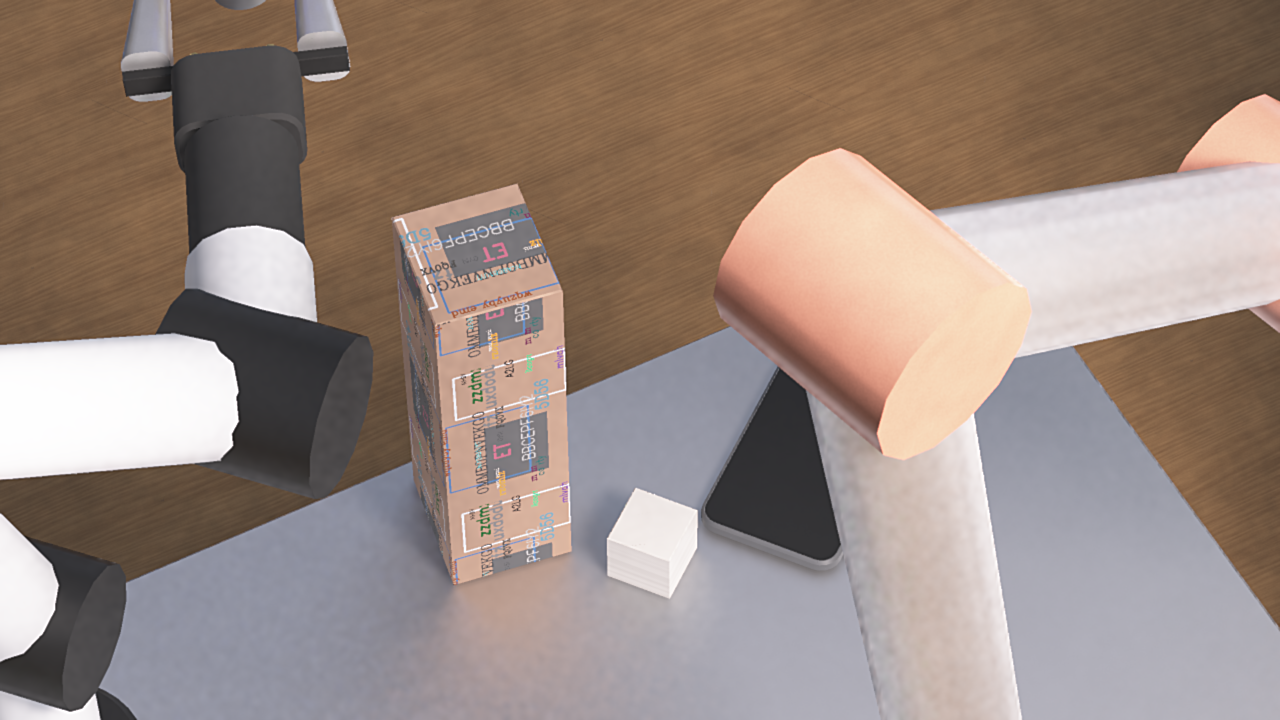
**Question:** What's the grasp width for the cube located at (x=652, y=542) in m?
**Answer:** 0.04 m.

